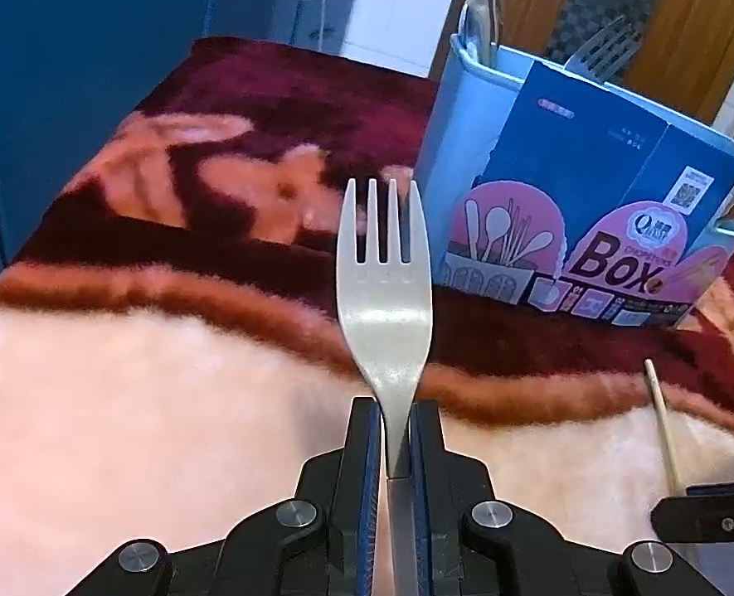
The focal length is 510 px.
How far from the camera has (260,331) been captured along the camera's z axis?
198mm

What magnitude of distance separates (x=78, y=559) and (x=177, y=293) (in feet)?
0.375

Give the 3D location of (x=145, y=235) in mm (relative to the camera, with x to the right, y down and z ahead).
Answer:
(-104, -28, 223)

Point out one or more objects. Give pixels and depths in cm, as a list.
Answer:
- box (585, 186): 20.0 cm
- pale fork (383, 293): 12.6 cm

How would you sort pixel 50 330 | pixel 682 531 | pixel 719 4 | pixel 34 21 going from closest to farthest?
pixel 682 531 → pixel 50 330 → pixel 34 21 → pixel 719 4

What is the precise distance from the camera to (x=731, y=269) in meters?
0.350

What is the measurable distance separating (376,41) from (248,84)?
1250 millimetres

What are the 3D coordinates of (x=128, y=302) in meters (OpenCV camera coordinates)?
(-0.097, 0.003, 0.192)

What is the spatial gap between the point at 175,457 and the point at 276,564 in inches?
3.82

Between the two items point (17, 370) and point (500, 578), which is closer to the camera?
point (500, 578)

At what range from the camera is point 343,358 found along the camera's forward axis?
199 millimetres

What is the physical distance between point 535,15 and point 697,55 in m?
0.497

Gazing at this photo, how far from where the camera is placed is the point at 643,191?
200 mm

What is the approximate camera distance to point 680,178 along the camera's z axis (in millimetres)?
194

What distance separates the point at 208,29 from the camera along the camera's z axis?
2.619ft

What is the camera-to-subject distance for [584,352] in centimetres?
22.9

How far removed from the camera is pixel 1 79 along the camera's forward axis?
44.0 centimetres

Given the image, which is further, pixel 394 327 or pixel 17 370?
pixel 17 370
